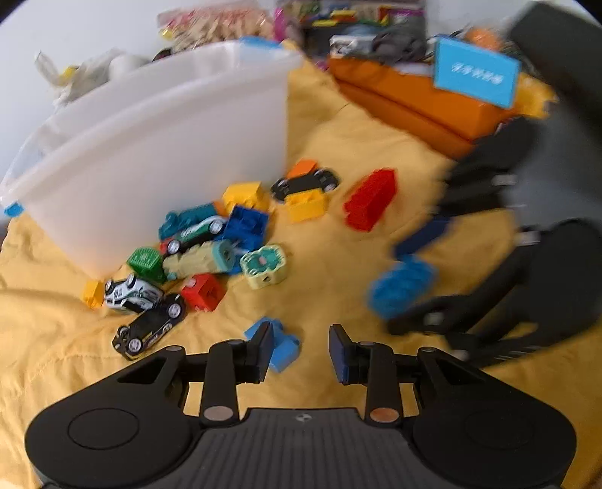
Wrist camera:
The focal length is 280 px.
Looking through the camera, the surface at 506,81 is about one hundred ninety-two millimetres away.
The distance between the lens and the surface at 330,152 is three hundred eleven millimetres.
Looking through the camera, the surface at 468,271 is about one hundred ninety-five millimetres away.
